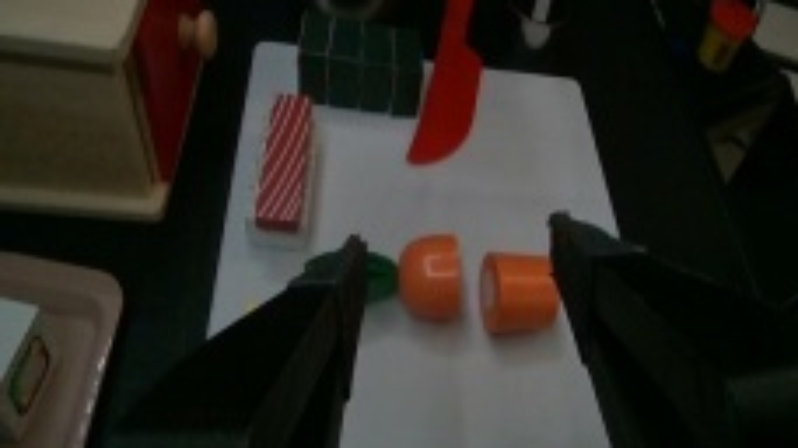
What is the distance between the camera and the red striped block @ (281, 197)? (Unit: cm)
32.0 cm from the camera.
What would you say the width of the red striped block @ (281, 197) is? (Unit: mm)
27 mm wide.
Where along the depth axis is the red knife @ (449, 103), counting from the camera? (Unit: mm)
Roughly 432 mm.
